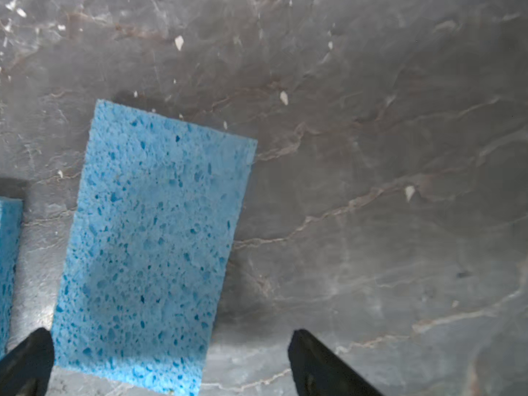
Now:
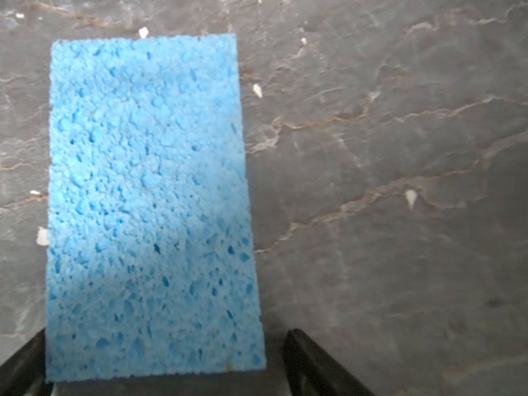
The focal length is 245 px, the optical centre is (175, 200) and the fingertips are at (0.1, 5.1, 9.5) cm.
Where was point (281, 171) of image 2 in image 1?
[301, 172]
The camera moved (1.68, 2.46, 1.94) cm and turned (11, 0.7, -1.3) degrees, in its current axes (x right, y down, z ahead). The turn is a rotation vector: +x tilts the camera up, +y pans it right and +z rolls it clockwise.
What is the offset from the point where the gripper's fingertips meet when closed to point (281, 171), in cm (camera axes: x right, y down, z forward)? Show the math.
In image 1: (301, 172)
Lens distortion: small
Corrected for the turn = (301, 172) rotated by (-11, -0.7, 1.3) degrees = (297, 222)
Shift in y = 222 - 171 = 51 px
Pixels from centre = 222 - 200 = 22 px
Depth = (focal length * move down - pixels from centre * move ahead) / shift = (245 * 2.46 - 22 * 1.94) / 51 = (602.7 - 42.68) / 51 = 560.02 / 51 = 11.0 cm
Right of the camera = (x - centre x) * depth / focal length = (281 - 175) * 11.0 / 245 = 4.8 cm
Down from the camera = (y - centre y) * depth / focal length = (171 - 200) * 11.0 / 245 = -1.3 cm
Offset = (right, down, depth) - fingertips = (4.8, -1.3, 11.0) - (0.1, 5.1, 9.5) = (4.7, -6.4, 1.5) cm
Between the fingers? no
